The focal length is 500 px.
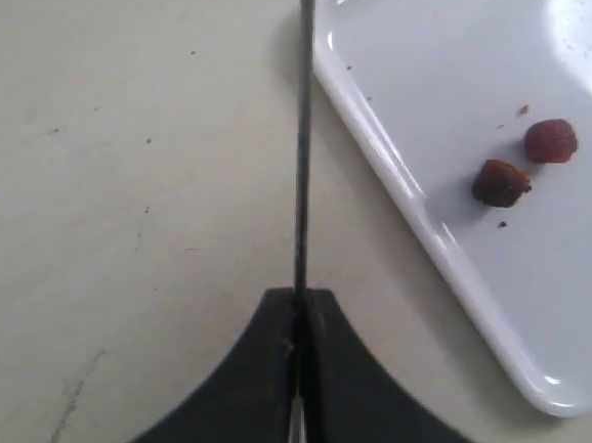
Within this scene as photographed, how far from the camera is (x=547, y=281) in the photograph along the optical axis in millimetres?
268

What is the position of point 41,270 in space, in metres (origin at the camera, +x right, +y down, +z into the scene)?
(-0.121, 0.023, 0.243)

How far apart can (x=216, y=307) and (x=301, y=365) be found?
0.490 ft

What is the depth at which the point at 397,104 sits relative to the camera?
10.48 inches

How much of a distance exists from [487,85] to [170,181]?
17.7 cm

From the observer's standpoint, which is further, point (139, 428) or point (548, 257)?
point (548, 257)

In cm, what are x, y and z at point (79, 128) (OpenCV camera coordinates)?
(-10.8, -4.6, 25.0)

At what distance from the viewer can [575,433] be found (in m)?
0.27

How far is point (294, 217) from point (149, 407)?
113mm

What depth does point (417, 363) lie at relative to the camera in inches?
10.23

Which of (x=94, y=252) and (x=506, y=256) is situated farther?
(x=506, y=256)

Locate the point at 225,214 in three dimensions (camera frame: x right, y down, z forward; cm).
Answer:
(-3.5, -0.4, 25.4)

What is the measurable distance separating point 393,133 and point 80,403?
20.1 centimetres

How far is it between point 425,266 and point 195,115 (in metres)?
0.14

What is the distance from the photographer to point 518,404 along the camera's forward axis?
26.4 centimetres

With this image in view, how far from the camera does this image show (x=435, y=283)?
0.26 metres

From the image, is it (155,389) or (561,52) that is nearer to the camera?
(155,389)

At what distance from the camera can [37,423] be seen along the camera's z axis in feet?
0.78

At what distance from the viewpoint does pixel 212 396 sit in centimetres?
7.5

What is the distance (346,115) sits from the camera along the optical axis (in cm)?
26.0

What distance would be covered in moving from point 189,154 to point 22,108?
8.4cm
